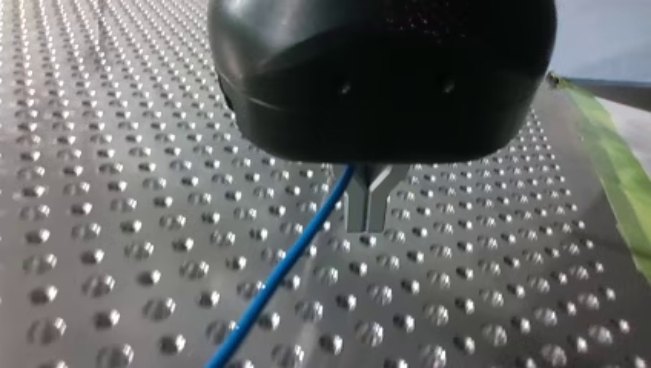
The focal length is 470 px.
Is the surface at (327, 315) less than 3 inches from the camera? Reply YES or NO. Answer: NO
How far would I have to move to get from the surface at (568, 351) to the surface at (327, 315) in a straight line (inches)? Answer: 3.3
Is distance camera to the surface at (234, 241) smaller than 4 inches? Reply YES or NO. Answer: NO
With the surface at (128, 243) as zero, what's the depth of the surface at (246, 154) (inches)? Answer: 3.0
What's the camera depth reading for the surface at (77, 51) (inches)? Answer: 12.1
Can you tell how far the surface at (568, 351) is from the camera (inches)? Answer: 6.2
